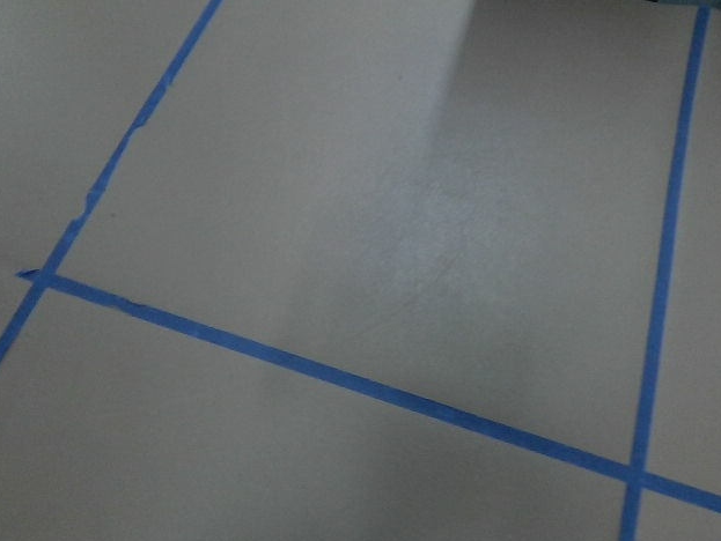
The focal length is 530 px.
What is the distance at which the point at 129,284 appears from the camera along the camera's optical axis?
1.190 ft

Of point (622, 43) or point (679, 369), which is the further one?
point (622, 43)

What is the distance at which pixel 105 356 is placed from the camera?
1.131 ft

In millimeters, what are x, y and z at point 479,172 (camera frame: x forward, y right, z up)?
(401, 90, 73)

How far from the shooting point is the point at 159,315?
35.5 centimetres

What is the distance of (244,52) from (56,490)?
1.120ft

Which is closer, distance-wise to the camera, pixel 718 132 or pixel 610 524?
pixel 610 524

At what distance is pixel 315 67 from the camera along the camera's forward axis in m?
0.432

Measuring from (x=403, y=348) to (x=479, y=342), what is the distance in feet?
0.167

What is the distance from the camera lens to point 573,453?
330 millimetres

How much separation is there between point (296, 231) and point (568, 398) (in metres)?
0.213

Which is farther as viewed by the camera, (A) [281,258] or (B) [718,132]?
(B) [718,132]

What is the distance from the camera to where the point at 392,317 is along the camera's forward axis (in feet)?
1.176

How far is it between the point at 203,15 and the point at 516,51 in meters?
0.265

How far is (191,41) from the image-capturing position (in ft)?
1.441

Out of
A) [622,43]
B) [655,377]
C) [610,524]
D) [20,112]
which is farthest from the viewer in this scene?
[622,43]

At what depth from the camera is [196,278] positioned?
366 mm

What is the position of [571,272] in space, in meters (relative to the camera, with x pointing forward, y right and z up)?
(0.373, 0.147, -0.001)

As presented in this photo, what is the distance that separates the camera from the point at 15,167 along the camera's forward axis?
393mm

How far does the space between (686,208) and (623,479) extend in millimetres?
203

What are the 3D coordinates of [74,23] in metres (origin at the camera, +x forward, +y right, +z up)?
(0.443, -0.237, 0.205)

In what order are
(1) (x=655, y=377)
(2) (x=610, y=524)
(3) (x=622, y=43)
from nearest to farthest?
(2) (x=610, y=524) → (1) (x=655, y=377) → (3) (x=622, y=43)
